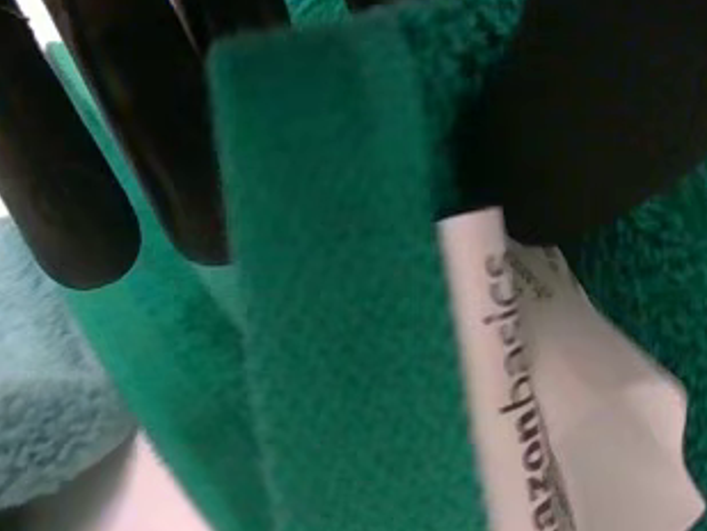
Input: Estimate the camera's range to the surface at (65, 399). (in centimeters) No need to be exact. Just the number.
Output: 18
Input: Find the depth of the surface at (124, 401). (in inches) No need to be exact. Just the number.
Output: 7
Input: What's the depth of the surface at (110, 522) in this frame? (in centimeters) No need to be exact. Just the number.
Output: 18
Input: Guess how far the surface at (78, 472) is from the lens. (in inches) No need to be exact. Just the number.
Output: 7
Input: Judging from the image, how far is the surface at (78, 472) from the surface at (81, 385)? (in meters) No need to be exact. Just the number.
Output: 0.02
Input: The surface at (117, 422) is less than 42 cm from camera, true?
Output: Yes.
